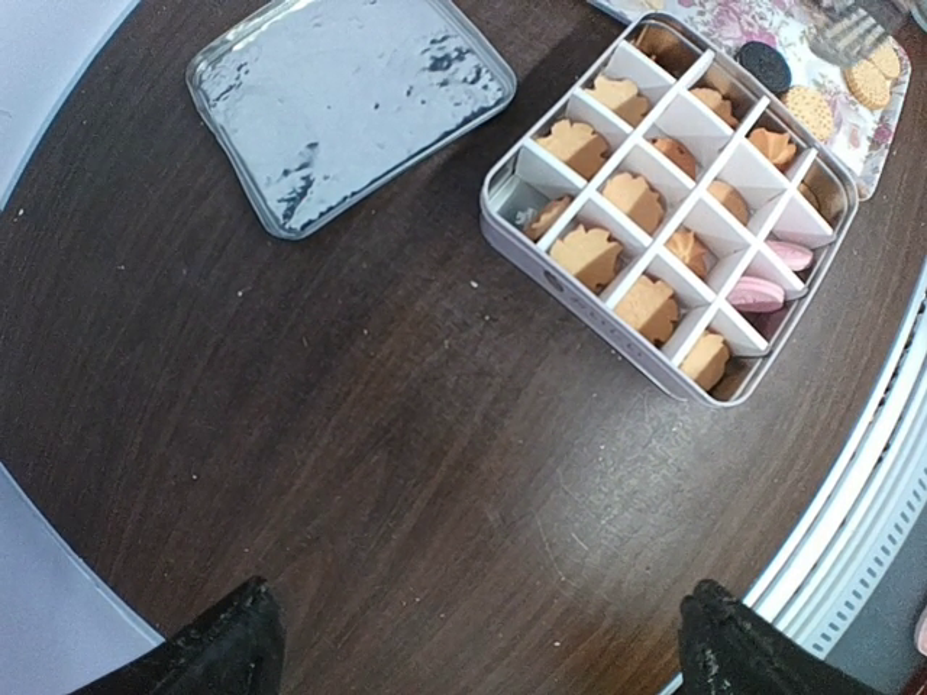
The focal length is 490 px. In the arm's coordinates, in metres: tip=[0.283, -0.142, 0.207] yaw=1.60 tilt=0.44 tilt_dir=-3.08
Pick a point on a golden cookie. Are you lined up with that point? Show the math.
Golden cookie: at (587, 254)
Where the gripper would land: (487, 454)
Offset right in the image ≈ 0.056 m
Offset up in the image ≈ 0.115 m
Image right, in the arm's axes = (cos(yaw), sin(yaw)) = (cos(1.60), sin(1.60)) = (-0.029, 1.000)
Image up, in the arm's axes = (-sin(yaw), cos(yaw)) = (-1.000, -0.029)
Move = offset right × image right + offset up × image up = 0.056 × (-0.029, 1.000) + 0.115 × (-1.000, -0.029) = (-0.117, 0.053) m
Goal = tip + move = (0.283, -0.142) + (-0.117, 0.053) = (0.166, -0.089) m
Distance to move = √((-0.117)² + 0.053²) = 0.128 m
Lined up (within 0.02 m)? 0.128 ≥ 0.02, so no
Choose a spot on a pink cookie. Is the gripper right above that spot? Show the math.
Pink cookie: at (755, 296)
Where the gripper would land: (487, 454)
Offset right in the image ≈ 0.156 m
Offset up in the image ≈ 0.093 m
Image right, in the arm's axes = (cos(yaw), sin(yaw)) = (cos(1.60), sin(1.60)) = (-0.029, 1.000)
Image up, in the arm's axes = (-sin(yaw), cos(yaw)) = (-1.000, -0.029)
Move = offset right × image right + offset up × image up = 0.156 × (-0.029, 1.000) + 0.093 × (-1.000, -0.029) = (-0.098, 0.153) m
Goal = tip + move = (0.283, -0.142) + (-0.098, 0.153) = (0.185, 0.011) m
Distance to move = √((-0.098)² + 0.153²) = 0.182 m
Lined up (within 0.02 m)? 0.182 ≥ 0.02, so no
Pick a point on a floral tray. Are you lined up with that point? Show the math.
Floral tray: at (729, 22)
Where the gripper would land: (487, 454)
Offset right in the image ≈ 0.190 m
Offset up in the image ≈ 0.320 m
Image right, in the arm's axes = (cos(yaw), sin(yaw)) = (cos(1.60), sin(1.60)) = (-0.029, 1.000)
Image up, in the arm's axes = (-sin(yaw), cos(yaw)) = (-1.000, -0.029)
Move = offset right × image right + offset up × image up = 0.190 × (-0.029, 1.000) + 0.320 × (-1.000, -0.029) = (-0.326, 0.181) m
Goal = tip + move = (0.283, -0.142) + (-0.326, 0.181) = (-0.043, 0.039) m
Distance to move = √((-0.326)² + 0.181²) = 0.373 m
Lined up (within 0.02 m)? 0.373 ≥ 0.02, so no
